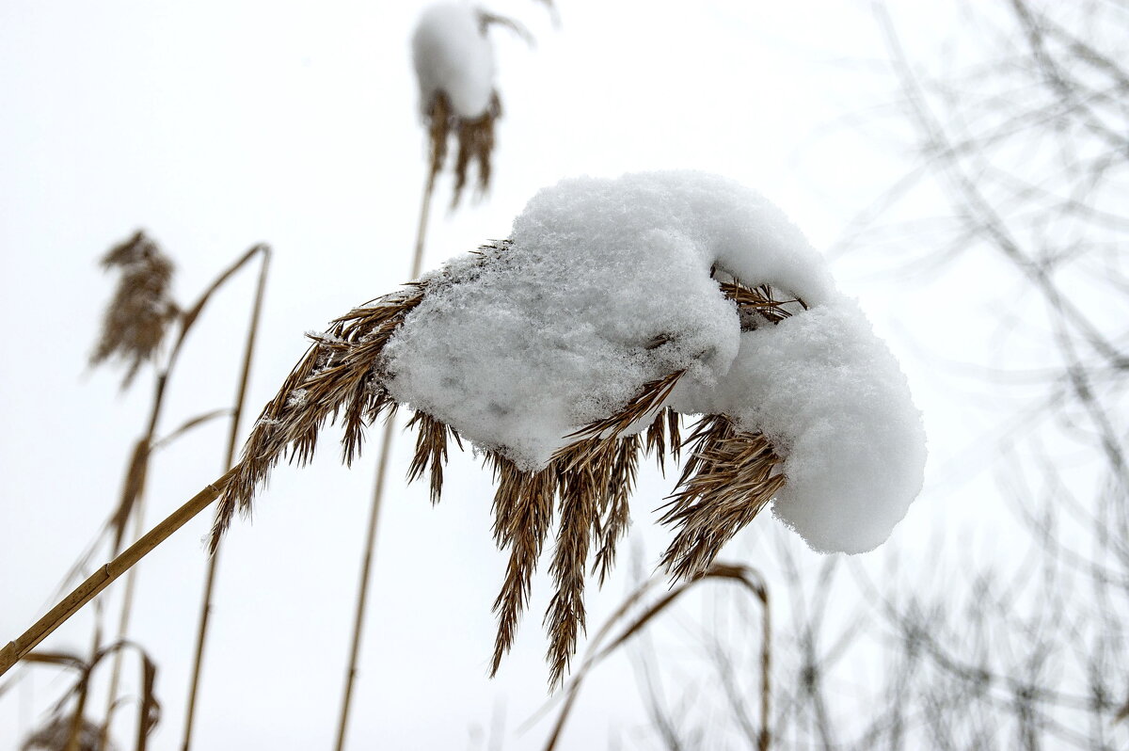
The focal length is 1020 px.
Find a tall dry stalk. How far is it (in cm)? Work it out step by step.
Location: (519, 495)
Edge pixels: (0, 653), (773, 467)
Size in the image = sqrt((773 - 0)^2 + (653 - 467)^2) = 795 px
Physical size: about 25.8 cm
Distance = focal length * physical size / size in the image = 1020 * 25.8 / 795 = 33.1 cm
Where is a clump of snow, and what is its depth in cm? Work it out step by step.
Location: (659, 321)
Edge pixels: (433, 276), (915, 416)
Size in the image = sqrt((915 - 433)^2 + (416 - 276)^2) = 502 px
Physical size: about 16.1 cm
Distance = focal length * physical size / size in the image = 1020 * 16.1 / 502 = 32.7 cm
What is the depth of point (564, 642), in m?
0.343
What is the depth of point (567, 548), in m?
0.347
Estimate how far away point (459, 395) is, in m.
0.321
